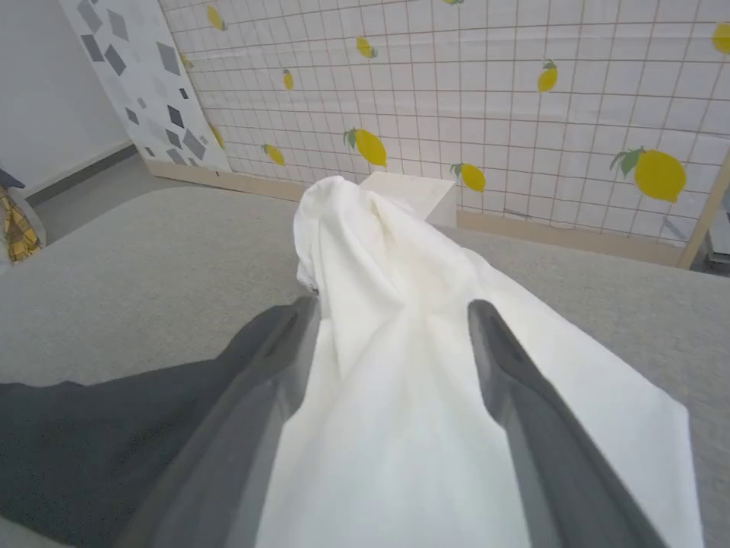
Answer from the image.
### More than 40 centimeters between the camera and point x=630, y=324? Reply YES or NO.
NO

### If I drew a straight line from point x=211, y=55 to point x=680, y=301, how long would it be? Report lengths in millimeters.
Going straight from point x=211, y=55 to point x=680, y=301 covers 1073 millimeters.

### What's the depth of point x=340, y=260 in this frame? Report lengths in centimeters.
The camera sees point x=340, y=260 at a depth of 21.9 centimeters.

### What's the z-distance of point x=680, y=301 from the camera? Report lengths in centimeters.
The distance between the lens and point x=680, y=301 is 21.5 centimeters.

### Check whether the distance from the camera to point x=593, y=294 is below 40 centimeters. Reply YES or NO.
YES

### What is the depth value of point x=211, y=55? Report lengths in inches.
Along the camera's viewing axis, point x=211, y=55 is 36.5 inches out.

